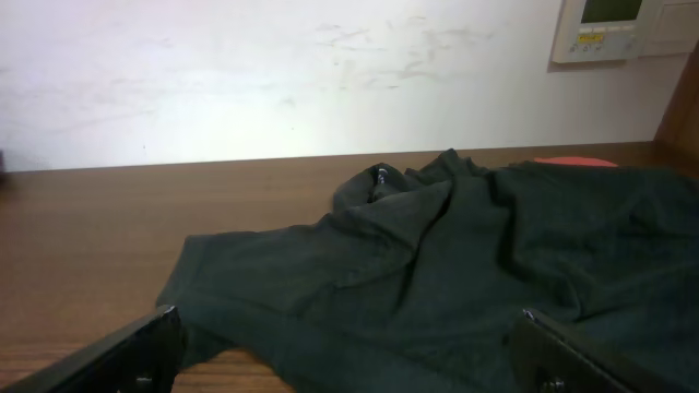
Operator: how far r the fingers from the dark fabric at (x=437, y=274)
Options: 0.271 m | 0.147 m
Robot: 0.271 m
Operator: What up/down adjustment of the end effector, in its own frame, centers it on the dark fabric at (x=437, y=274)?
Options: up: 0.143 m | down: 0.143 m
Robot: down: 0.143 m
